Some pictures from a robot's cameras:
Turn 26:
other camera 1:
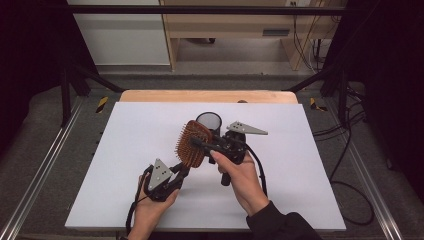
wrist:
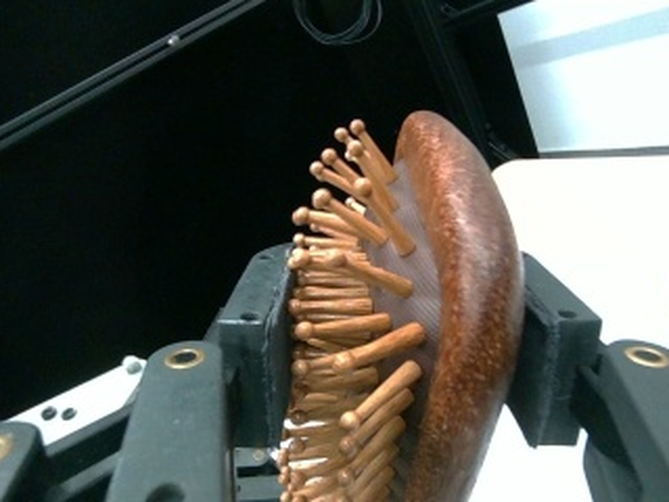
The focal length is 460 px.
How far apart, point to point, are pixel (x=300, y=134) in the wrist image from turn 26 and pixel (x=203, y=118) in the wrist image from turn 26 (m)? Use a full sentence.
The Euclidean distance from pixel (x=300, y=134) in the wrist image from turn 26 to pixel (x=203, y=118) in the wrist image from turn 26 measures 0.285 m.
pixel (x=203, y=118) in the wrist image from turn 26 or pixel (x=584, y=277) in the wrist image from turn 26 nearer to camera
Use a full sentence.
Looking at pixel (x=203, y=118) in the wrist image from turn 26 and pixel (x=584, y=277) in the wrist image from turn 26, the camera sits closer to pixel (x=584, y=277) in the wrist image from turn 26.
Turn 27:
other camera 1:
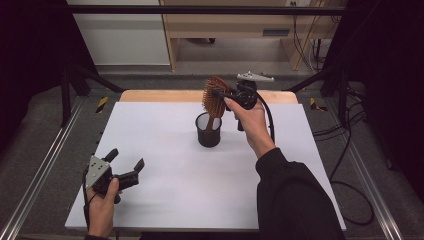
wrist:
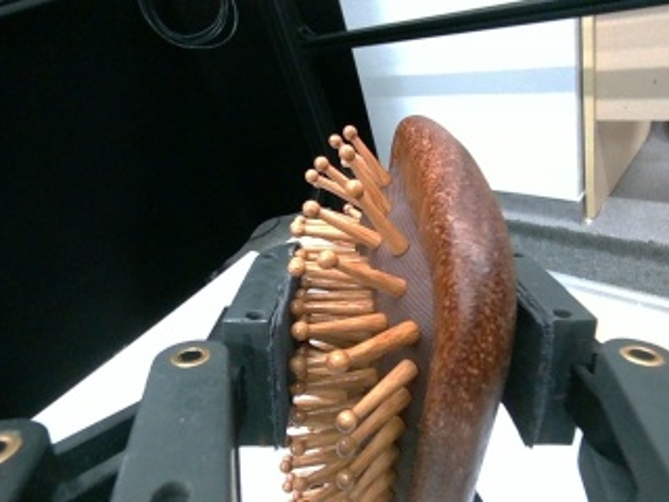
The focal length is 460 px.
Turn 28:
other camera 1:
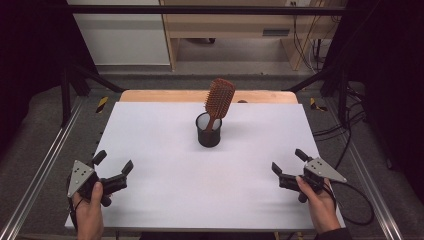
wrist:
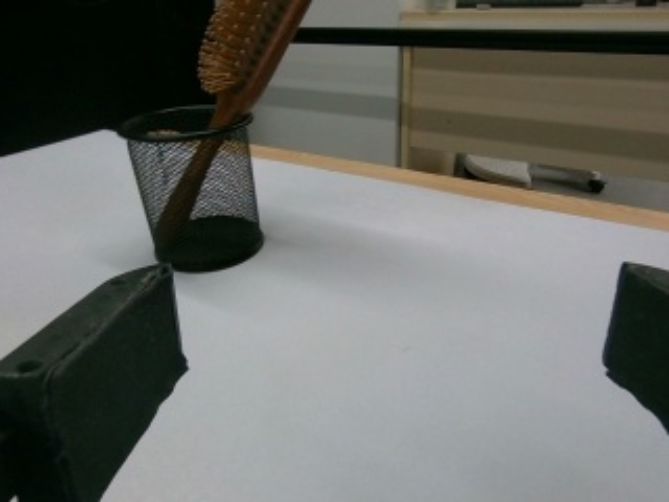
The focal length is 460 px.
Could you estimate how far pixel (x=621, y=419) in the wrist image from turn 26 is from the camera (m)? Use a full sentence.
The range from the camera to pixel (x=621, y=419) in the wrist image from turn 26 is 0.062 m.
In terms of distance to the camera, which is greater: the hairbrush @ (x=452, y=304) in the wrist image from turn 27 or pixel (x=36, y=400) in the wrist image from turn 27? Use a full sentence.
Of the hairbrush @ (x=452, y=304) in the wrist image from turn 27 and pixel (x=36, y=400) in the wrist image from turn 27, the more remote from the camera is pixel (x=36, y=400) in the wrist image from turn 27.
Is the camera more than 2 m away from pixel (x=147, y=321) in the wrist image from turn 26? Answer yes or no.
no
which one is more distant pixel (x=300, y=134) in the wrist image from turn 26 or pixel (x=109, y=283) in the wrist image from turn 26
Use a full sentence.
Checking pixel (x=300, y=134) in the wrist image from turn 26 against pixel (x=109, y=283) in the wrist image from turn 26, the farther from the camera turns out to be pixel (x=300, y=134) in the wrist image from turn 26.
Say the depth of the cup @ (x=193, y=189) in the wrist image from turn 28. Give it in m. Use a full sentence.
Relative to the camera, the cup @ (x=193, y=189) in the wrist image from turn 28 sits at a depth of 0.297 m.
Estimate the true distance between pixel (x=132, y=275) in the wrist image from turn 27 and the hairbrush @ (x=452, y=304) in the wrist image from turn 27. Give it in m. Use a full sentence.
The distance of pixel (x=132, y=275) in the wrist image from turn 27 from the hairbrush @ (x=452, y=304) in the wrist image from turn 27 is about 1.390 m.
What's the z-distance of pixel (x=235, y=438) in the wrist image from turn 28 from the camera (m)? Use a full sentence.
The camera sees pixel (x=235, y=438) in the wrist image from turn 28 at a depth of 0.199 m.
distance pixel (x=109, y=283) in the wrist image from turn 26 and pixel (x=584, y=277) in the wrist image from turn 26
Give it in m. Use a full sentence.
The 3D distance between pixel (x=109, y=283) in the wrist image from turn 26 and pixel (x=584, y=277) in the wrist image from turn 26 comes to 1.100 m.
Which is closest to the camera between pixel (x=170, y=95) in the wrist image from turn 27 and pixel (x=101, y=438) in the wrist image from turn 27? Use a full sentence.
Of the two, pixel (x=170, y=95) in the wrist image from turn 27 and pixel (x=101, y=438) in the wrist image from turn 27, the one nearest the camera is pixel (x=101, y=438) in the wrist image from turn 27.
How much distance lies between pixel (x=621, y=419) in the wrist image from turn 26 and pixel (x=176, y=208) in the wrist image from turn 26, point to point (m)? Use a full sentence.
The direct distance between pixel (x=621, y=419) in the wrist image from turn 26 and pixel (x=176, y=208) in the wrist image from turn 26 works out to 1.224 m.
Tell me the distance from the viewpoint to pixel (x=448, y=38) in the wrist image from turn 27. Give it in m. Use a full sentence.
The distance between the lens and pixel (x=448, y=38) in the wrist image from turn 27 is 1.312 m.
